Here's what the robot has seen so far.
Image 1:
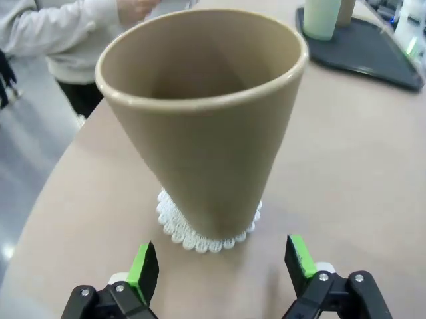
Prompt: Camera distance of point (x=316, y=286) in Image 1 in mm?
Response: 86 mm.

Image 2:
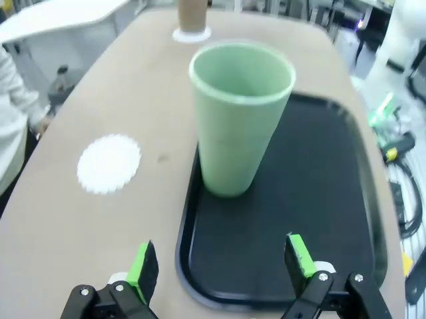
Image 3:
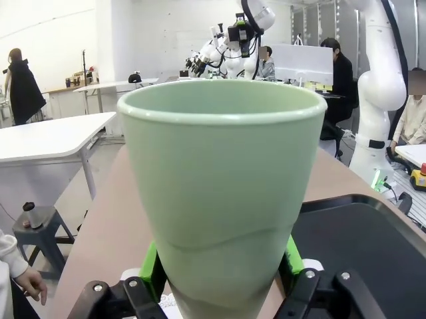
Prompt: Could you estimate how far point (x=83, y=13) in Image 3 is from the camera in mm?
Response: 3810 mm.

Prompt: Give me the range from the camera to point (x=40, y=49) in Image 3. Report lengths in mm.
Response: 3875 mm.

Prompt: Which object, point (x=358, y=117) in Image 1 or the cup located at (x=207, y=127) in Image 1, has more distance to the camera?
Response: Point (x=358, y=117) in Image 1.

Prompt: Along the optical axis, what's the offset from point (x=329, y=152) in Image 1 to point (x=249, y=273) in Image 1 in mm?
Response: -62 mm.

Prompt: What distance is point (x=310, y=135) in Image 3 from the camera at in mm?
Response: 68 mm.

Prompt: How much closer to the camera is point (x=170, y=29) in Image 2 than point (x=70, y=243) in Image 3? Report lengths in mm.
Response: 766 mm.

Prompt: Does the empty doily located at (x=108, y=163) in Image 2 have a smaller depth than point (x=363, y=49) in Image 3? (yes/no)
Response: Yes.

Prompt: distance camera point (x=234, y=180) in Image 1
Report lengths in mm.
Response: 106 mm.

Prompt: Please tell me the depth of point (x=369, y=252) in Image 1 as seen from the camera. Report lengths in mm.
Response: 178 mm.

